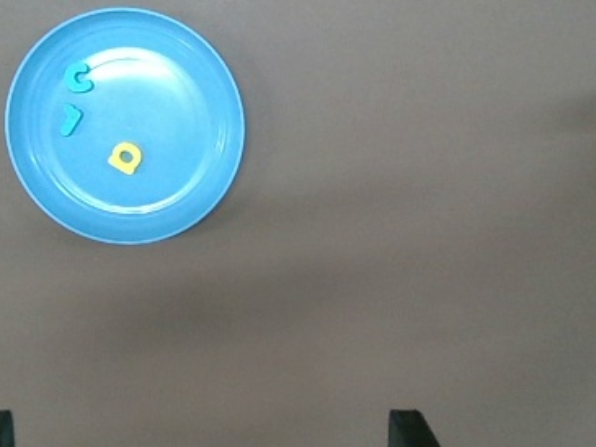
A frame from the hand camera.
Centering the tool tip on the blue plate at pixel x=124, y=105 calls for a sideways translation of 3.6 inches to the left.
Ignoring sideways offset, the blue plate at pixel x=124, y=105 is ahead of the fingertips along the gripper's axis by 15.3 inches.
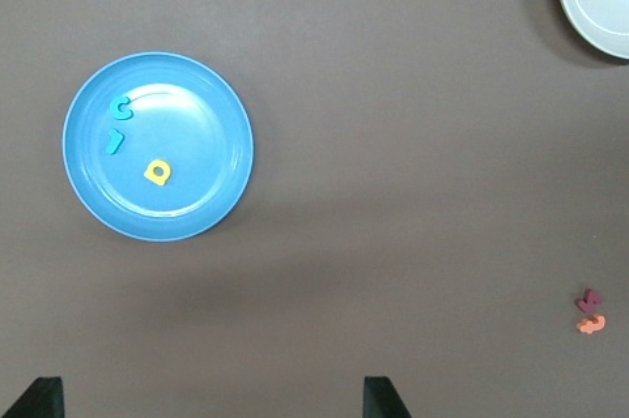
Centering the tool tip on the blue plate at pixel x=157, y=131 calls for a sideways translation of 3.4 inches to the left.
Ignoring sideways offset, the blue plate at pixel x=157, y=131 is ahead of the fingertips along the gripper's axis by 15.3 inches.
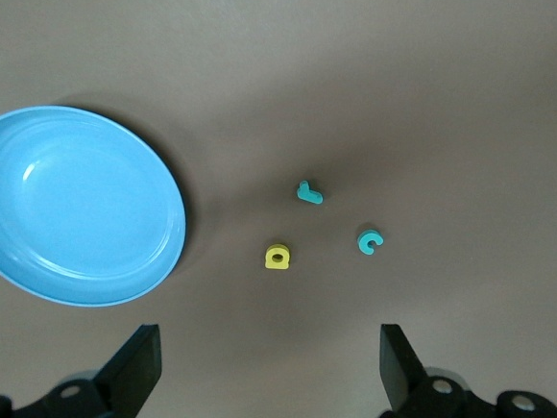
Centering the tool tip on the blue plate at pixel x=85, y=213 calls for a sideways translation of 7.5 inches to the left.
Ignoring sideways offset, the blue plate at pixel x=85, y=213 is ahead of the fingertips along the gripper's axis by 7.6 inches.
